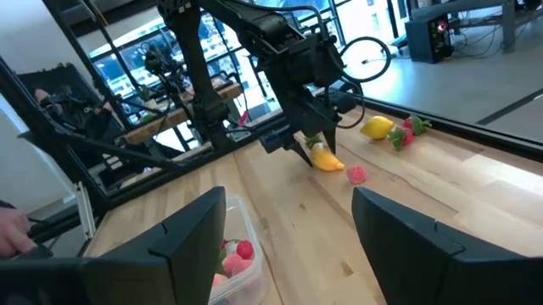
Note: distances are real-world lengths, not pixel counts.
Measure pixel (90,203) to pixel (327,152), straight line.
about 61.7 cm

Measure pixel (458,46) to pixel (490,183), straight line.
about 373.1 cm

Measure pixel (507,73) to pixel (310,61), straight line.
about 270.7 cm

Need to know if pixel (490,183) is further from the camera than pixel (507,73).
no

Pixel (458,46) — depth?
about 323.9 cm

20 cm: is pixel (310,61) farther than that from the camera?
yes

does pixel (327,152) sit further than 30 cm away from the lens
yes

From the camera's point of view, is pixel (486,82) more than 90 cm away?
yes

